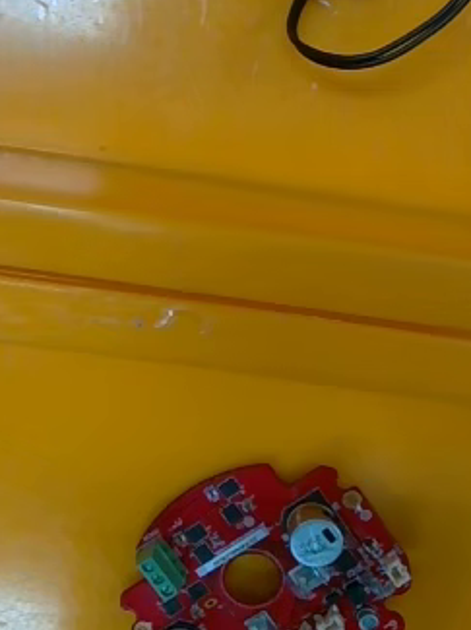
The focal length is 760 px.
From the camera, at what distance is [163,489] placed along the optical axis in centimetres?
24.7

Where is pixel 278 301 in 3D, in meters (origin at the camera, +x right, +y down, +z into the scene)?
(0.009, -0.003, 0.170)

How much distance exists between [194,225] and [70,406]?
96 millimetres

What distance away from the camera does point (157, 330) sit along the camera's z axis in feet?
0.551

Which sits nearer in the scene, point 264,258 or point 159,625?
point 264,258

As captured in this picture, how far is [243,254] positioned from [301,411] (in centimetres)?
9.2

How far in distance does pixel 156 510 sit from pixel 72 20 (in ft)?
0.494

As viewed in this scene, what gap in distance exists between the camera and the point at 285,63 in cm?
21.9

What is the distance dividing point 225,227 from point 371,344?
0.041 m

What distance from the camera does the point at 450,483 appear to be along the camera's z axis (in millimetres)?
257

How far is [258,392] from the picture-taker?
241 mm

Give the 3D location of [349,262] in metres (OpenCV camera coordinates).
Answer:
(0.024, -0.011, 0.169)

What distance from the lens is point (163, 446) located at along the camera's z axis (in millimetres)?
243

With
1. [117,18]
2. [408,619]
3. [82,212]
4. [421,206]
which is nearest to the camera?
[82,212]

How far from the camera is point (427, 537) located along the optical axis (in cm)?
26.1

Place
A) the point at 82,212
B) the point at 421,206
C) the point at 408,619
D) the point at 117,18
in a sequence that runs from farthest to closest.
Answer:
the point at 408,619, the point at 421,206, the point at 117,18, the point at 82,212

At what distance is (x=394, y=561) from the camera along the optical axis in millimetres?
246

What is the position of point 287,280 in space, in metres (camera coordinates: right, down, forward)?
(0.011, -0.007, 0.168)

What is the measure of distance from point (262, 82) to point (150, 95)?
0.102ft

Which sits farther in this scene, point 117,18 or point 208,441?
point 208,441

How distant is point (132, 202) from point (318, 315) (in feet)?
0.163

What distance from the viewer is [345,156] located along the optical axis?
227 millimetres

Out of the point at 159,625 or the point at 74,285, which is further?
the point at 159,625
